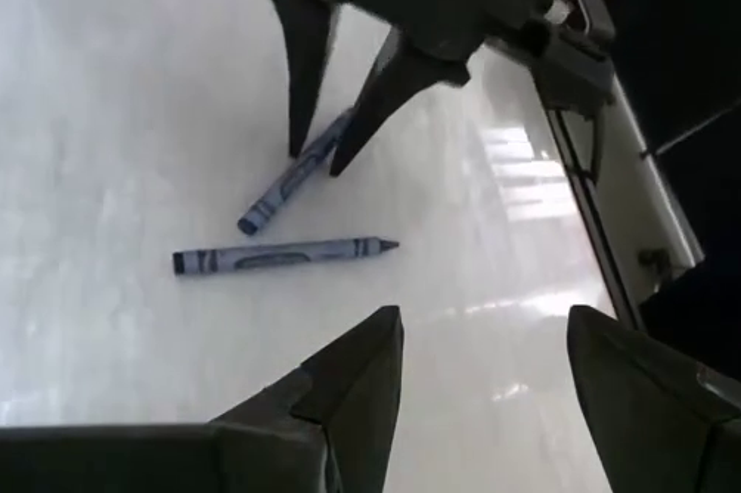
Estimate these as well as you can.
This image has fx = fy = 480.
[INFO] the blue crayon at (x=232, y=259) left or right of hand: left
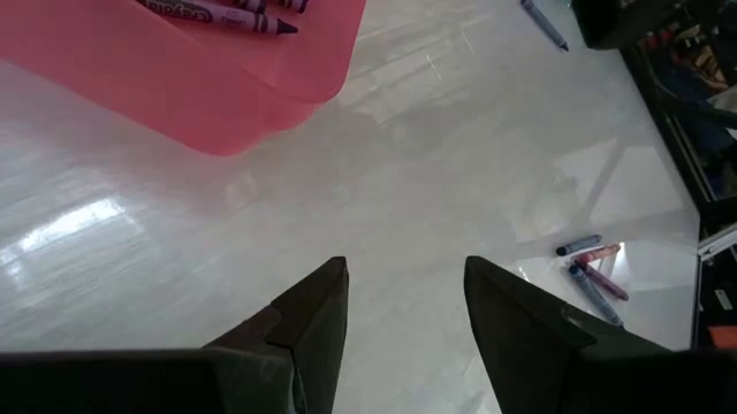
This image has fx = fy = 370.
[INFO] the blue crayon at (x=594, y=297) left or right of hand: right
